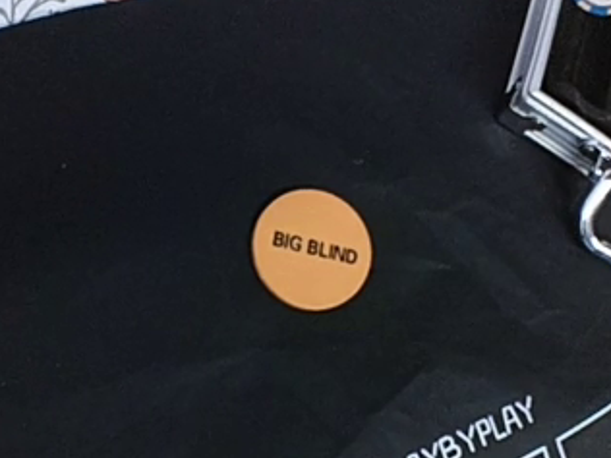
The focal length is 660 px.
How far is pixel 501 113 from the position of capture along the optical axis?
0.30 metres

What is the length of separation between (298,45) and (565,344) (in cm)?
18.0

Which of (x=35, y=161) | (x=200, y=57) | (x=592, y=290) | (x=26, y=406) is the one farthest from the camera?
(x=592, y=290)

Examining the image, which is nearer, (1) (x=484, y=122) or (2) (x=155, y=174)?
(2) (x=155, y=174)

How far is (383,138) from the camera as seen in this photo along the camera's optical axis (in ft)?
0.93

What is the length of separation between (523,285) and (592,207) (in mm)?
52

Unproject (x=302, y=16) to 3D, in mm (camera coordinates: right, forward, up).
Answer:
(-2, 289, 96)

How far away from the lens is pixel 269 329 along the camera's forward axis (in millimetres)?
247

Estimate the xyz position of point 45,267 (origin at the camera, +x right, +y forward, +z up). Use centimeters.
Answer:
(-9.6, 23.0, -1.3)

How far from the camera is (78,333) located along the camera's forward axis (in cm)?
22.7

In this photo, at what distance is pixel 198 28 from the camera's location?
10.75 inches

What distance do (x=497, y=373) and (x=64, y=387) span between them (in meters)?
0.17

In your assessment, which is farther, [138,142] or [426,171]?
[426,171]

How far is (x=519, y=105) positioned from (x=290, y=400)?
0.17m

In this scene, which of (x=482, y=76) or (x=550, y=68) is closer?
(x=550, y=68)

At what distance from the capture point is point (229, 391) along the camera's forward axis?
0.775ft

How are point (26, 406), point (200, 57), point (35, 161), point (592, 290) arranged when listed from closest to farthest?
point (26, 406)
point (35, 161)
point (200, 57)
point (592, 290)

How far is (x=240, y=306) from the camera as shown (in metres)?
0.25

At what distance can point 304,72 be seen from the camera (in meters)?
0.28

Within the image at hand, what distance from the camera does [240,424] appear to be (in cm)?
23.4

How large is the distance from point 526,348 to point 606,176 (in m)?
0.09

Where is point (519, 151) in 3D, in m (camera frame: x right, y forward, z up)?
(0.101, 0.302, 0.038)

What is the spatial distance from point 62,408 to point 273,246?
101 millimetres
